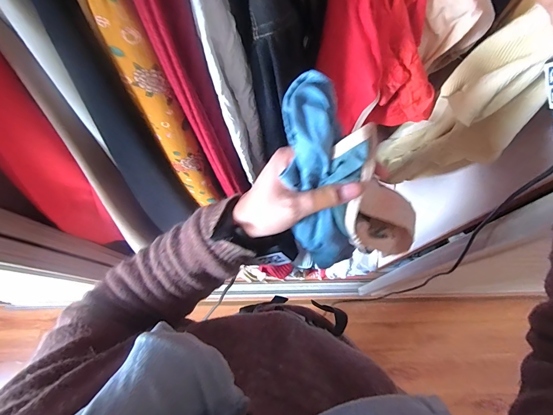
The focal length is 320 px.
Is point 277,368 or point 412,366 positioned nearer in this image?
point 277,368

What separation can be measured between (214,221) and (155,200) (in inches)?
6.87

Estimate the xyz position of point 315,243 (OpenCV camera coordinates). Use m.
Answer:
(0.040, 0.036, 0.323)

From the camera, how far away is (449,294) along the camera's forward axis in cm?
129.8

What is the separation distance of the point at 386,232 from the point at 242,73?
23.1 cm

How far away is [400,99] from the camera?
0.398 meters

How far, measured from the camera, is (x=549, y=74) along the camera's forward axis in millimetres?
274

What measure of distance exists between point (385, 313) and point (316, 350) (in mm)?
1152

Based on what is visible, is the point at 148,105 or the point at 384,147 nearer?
the point at 148,105

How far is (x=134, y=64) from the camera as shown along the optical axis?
0.897ft

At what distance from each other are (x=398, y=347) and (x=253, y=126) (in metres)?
1.284

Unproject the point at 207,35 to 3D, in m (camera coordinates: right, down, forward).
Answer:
(-0.056, -0.141, 0.261)

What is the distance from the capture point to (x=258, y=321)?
0.392m

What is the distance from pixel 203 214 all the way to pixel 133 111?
13.2 cm

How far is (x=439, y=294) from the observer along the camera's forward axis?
132.2 centimetres

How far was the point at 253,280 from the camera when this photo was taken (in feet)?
4.280

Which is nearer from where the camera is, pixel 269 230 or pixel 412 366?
pixel 269 230

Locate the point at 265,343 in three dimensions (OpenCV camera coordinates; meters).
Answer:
(-0.012, 0.145, 0.340)

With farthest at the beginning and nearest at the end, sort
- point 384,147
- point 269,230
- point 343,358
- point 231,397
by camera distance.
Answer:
1. point 384,147
2. point 343,358
3. point 269,230
4. point 231,397

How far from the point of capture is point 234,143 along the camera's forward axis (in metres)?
0.355

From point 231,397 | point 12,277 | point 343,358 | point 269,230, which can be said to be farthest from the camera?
point 12,277

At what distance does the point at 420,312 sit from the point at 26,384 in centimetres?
138.4

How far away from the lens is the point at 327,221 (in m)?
0.303
